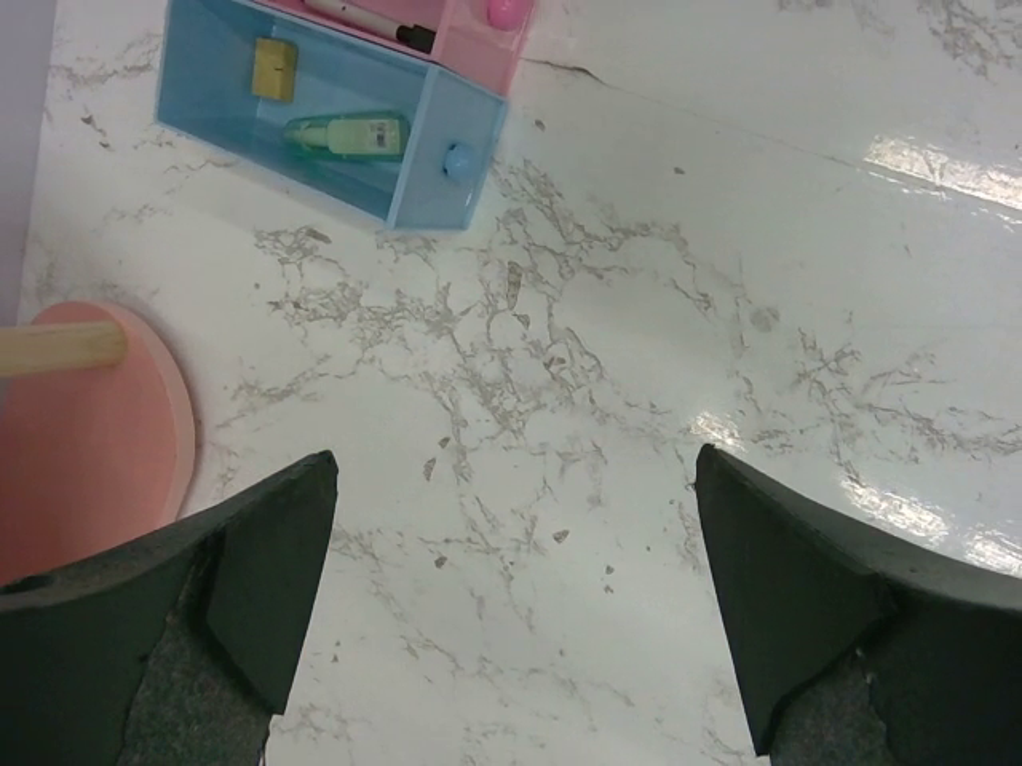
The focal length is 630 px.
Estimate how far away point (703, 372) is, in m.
0.324
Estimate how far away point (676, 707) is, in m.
0.359
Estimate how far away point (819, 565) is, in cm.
8.7
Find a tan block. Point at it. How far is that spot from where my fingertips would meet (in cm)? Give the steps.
Where the fingertips would meet: pixel (512, 463), depth ~ 14.9 cm
Tan block: pixel (275, 67), depth ~ 36.7 cm
Ahead = object depth - fingertip depth = 36.7 - 14.9 = 21.8 cm
Right of the fingertips ~ -14.3 cm
Down from the fingertips ~ -20.7 cm
Total distance = sqrt(ahead**2 + right**2 + down**2) = sqrt(21.8**2 + (-14.3)**2 + (-20.7)**2) = 33.3 cm
